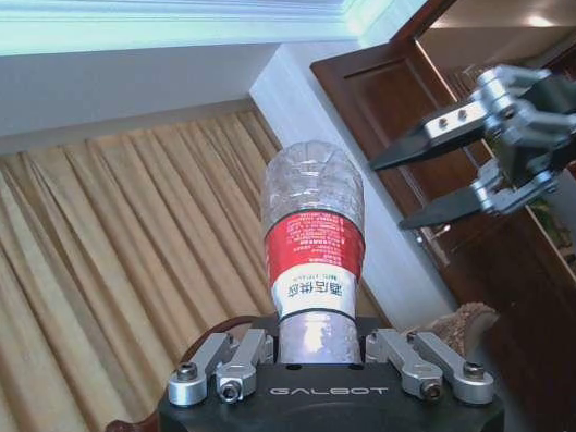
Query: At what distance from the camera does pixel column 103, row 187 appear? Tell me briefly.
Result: I'd estimate 2.40 m.
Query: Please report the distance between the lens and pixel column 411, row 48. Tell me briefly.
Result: Depth: 2.64 m.
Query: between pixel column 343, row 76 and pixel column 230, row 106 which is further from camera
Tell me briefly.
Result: Pixel column 230, row 106, by depth.
